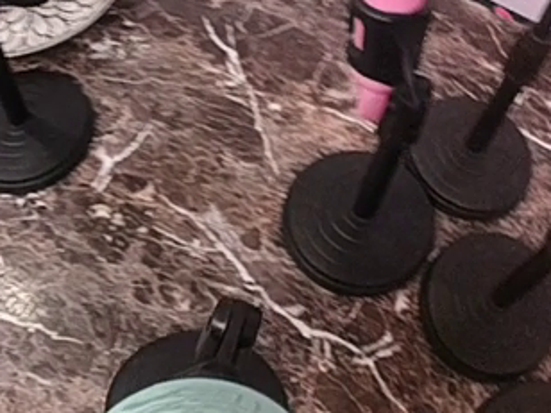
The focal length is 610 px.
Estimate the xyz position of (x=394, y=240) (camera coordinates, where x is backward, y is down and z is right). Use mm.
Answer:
(-421, 24, 83)

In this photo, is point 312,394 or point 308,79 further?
point 308,79

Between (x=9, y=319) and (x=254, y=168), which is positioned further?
(x=254, y=168)

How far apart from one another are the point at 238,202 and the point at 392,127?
0.534 ft

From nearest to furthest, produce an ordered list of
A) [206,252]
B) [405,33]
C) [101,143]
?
1. [405,33]
2. [206,252]
3. [101,143]

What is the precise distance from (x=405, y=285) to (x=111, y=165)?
0.763 ft

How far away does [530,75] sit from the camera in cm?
36.7

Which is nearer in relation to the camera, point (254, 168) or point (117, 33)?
point (254, 168)

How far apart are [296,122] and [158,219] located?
0.440ft

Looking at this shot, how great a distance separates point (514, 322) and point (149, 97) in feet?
1.070

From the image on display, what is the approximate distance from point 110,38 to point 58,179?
148 millimetres

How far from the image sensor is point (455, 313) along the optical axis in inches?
15.79

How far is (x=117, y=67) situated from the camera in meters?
0.493

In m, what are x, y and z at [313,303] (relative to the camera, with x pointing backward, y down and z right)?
(-0.415, 0.066, 0.027)

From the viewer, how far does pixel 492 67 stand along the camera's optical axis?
529 mm

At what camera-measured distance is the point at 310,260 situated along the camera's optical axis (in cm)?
41.2

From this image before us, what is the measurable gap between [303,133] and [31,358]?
10.32 inches

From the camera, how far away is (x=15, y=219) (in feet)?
1.385

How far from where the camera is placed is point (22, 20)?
1.637ft

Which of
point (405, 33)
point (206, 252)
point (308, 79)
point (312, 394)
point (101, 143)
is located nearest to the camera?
point (405, 33)

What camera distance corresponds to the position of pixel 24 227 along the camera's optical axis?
1.375 ft

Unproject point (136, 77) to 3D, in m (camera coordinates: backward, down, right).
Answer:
(-0.490, -0.107, -0.114)

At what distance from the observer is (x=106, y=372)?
37.9 centimetres
